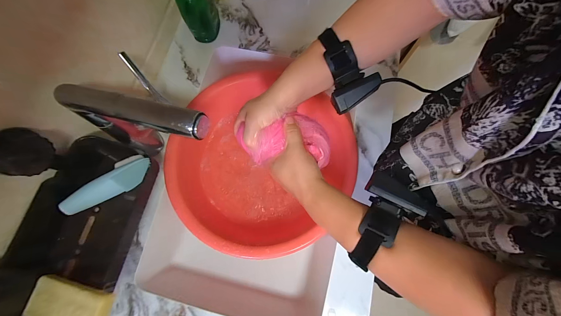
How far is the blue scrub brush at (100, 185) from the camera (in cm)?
36.6
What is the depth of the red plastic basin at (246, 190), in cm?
49.5
